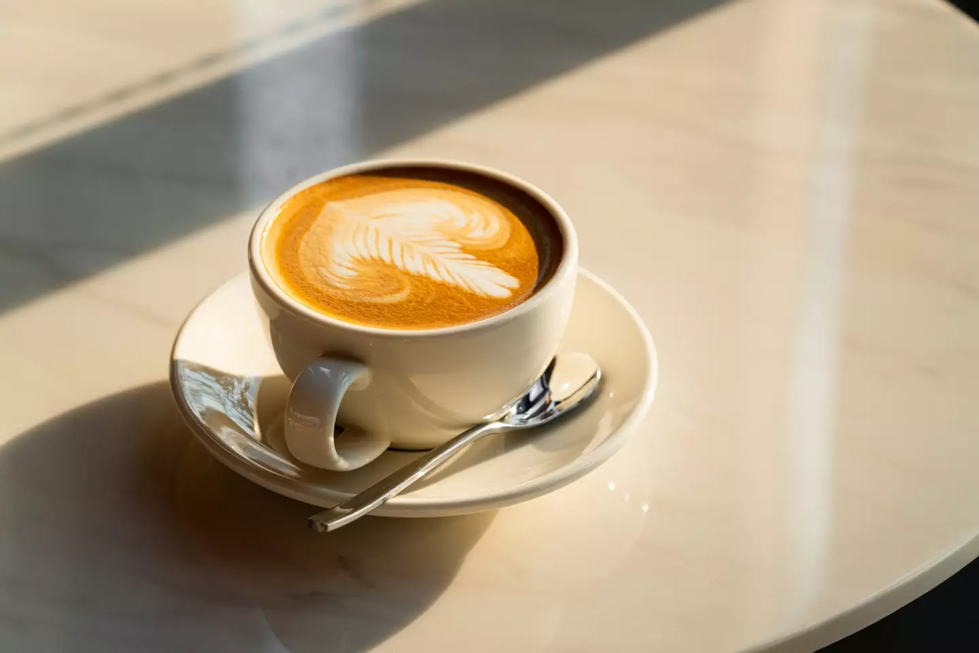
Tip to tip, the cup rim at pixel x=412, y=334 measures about 10.4 cm.
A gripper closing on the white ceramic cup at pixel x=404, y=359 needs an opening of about 8.8 cm.
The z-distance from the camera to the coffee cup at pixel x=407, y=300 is 48.4 cm.
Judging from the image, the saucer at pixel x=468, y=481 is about 14.7 cm long.
